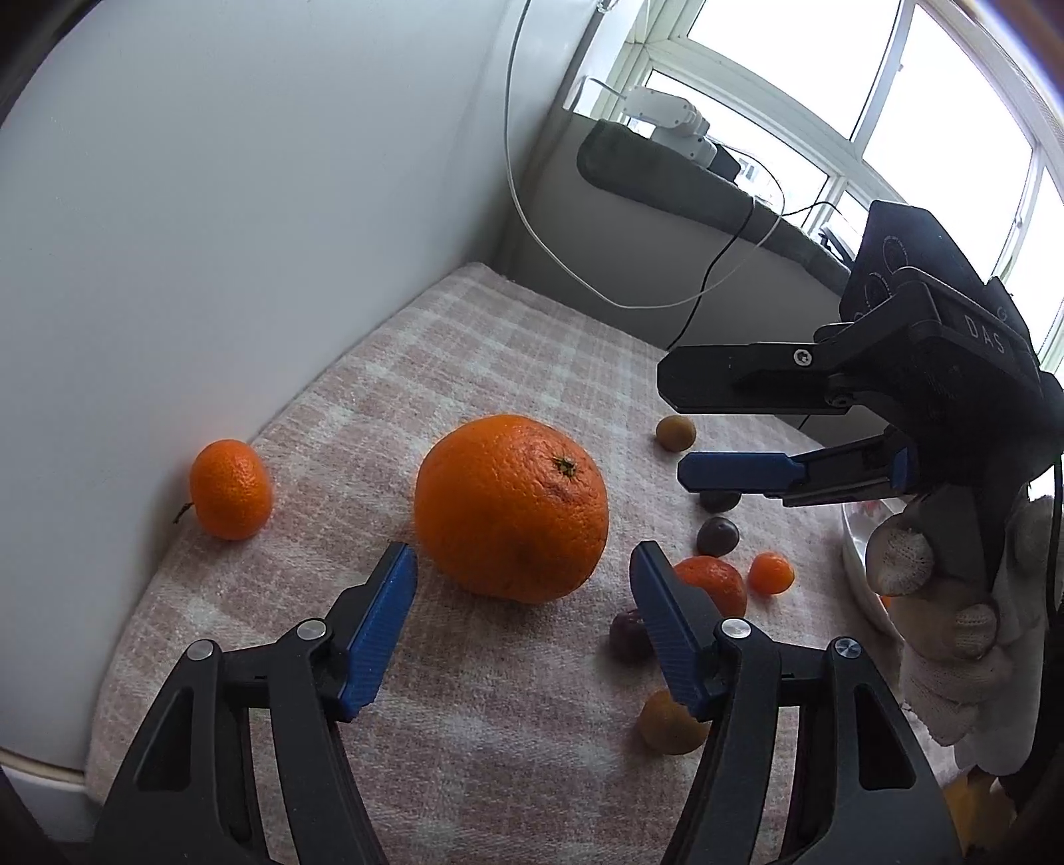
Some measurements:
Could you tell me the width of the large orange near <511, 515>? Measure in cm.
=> Approximately 6.8 centimetres
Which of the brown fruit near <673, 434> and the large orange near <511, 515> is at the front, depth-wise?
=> The large orange
